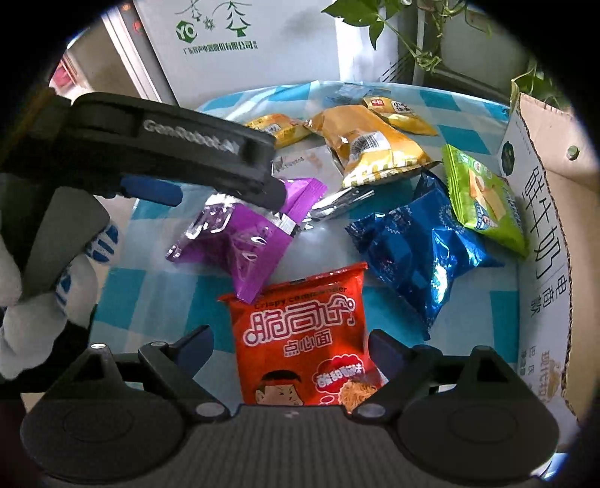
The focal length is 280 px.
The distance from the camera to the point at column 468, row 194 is 0.154 metres.
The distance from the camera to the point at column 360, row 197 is 0.206 metres.
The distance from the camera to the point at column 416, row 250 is 0.156 metres.
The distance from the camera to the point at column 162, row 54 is 0.509 metres.
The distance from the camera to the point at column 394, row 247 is 0.165 metres.
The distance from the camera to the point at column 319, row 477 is 0.035 metres.
